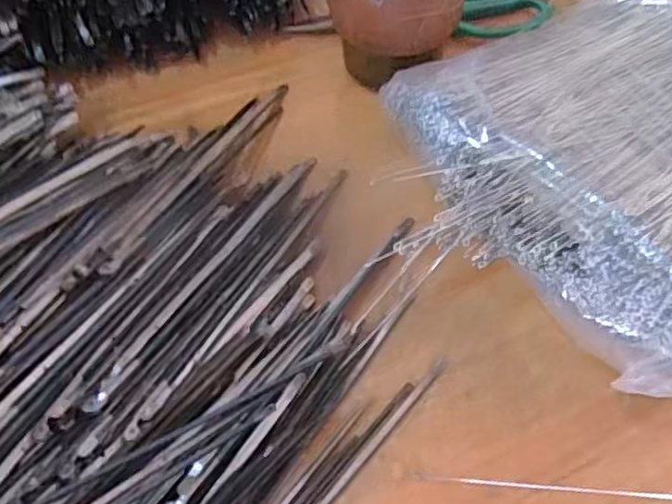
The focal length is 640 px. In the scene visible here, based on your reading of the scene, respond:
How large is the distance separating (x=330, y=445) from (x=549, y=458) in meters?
0.10

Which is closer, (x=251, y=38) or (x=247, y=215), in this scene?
(x=247, y=215)

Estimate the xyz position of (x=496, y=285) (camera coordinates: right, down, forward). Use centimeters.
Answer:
(8.5, 1.8, 33.3)

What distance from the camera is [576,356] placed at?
30.9 centimetres

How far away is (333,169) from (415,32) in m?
0.09

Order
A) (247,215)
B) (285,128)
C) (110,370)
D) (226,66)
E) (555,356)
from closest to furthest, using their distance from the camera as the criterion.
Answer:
(110,370) → (555,356) → (247,215) → (285,128) → (226,66)

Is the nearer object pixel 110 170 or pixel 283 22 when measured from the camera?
pixel 110 170

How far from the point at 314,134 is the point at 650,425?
0.828 feet

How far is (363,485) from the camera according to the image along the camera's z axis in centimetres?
28.5

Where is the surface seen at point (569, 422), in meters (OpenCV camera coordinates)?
(0.110, 0.080, 0.293)

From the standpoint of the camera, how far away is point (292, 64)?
17.68 inches

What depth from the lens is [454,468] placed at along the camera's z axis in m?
0.28

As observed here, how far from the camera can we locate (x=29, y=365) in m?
0.27

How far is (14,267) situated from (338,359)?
0.482 ft

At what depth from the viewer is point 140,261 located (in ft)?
1.02

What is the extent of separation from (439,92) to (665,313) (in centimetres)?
15.4

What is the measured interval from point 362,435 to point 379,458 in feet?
0.04

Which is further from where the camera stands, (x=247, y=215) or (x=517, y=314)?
(x=247, y=215)

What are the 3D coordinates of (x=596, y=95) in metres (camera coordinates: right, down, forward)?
(0.138, -0.083, 0.327)

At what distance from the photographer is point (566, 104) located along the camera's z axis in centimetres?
32.3

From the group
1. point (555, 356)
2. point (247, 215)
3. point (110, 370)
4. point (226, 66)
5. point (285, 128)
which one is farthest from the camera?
point (226, 66)

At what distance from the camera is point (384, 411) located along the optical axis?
30.3 centimetres

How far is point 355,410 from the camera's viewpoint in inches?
11.97
